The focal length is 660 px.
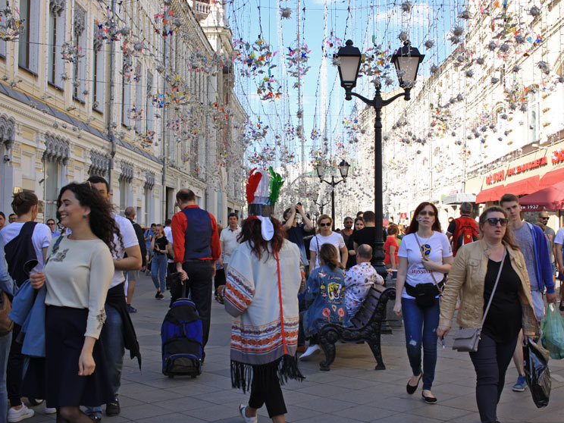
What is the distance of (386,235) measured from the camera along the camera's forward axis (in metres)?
14.6

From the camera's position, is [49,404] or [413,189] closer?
[49,404]

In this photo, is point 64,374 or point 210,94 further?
point 210,94

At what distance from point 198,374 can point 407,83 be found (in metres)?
6.23

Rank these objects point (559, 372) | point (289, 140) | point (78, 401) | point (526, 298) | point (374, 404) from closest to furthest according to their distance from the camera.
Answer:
1. point (78, 401)
2. point (526, 298)
3. point (374, 404)
4. point (559, 372)
5. point (289, 140)

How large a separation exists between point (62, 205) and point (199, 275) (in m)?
3.82

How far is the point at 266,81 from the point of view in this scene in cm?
1096

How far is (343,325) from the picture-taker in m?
7.76

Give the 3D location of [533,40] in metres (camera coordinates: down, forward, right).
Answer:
(-5.41, 20.70, 7.95)

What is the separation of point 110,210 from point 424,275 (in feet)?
10.4

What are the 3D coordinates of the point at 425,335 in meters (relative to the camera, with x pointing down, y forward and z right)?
(1.16, 6.17, 1.35)

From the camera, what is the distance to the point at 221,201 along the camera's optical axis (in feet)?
184

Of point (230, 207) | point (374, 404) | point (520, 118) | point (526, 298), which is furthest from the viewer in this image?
point (230, 207)

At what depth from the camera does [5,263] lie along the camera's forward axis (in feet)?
15.5

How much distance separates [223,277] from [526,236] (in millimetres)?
7694

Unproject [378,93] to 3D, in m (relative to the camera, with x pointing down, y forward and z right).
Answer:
(-1.94, 10.84, 1.59)

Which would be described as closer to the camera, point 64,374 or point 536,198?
point 64,374

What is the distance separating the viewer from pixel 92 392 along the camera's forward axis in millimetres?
3921

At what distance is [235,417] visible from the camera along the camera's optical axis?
18.1 feet

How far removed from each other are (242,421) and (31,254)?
238 centimetres

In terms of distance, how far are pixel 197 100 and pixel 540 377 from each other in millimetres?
18842

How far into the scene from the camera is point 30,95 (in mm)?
16430

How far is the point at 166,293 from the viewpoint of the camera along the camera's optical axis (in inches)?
666
